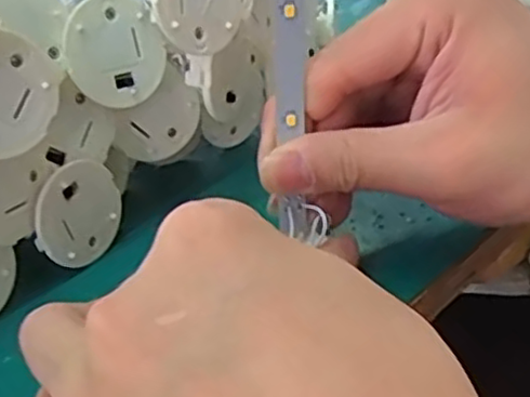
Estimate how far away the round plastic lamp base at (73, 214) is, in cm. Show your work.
Edges: (78, 160), (78, 268)
Actual size ≈ 4.0 cm
Apparent size = 268 - 160 = 108 px
Focal length ≈ 730 px
Distance from the camera = focal length · actual size / apparent size = 730 · 4.0 / 108 = 27.0 cm
